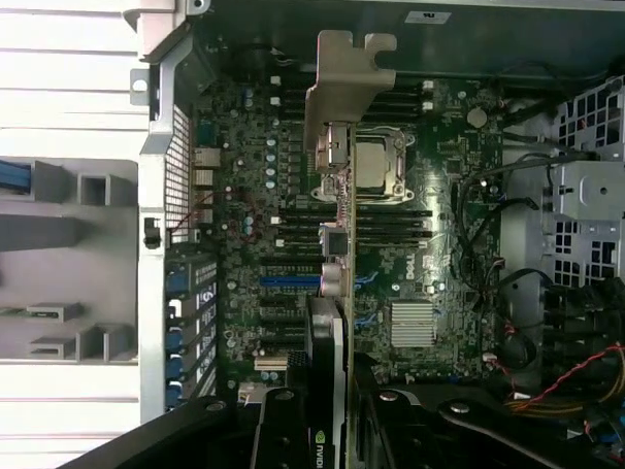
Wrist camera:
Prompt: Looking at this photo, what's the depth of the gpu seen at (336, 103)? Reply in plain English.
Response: Somewhere near 0.131 meters.

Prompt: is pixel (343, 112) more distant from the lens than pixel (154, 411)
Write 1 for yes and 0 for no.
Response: 0

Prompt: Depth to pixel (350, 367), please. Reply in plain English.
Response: 0.131 meters, roughly.

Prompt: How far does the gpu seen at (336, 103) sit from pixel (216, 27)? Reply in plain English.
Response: The distance is about 0.224 meters.

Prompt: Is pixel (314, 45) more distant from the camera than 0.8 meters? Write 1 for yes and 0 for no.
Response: 0

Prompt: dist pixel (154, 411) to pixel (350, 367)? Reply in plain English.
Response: I'd say 0.181 meters.

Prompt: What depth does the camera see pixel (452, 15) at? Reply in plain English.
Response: I'd estimate 0.286 meters.

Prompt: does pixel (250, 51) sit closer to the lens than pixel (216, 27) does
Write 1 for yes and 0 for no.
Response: 0

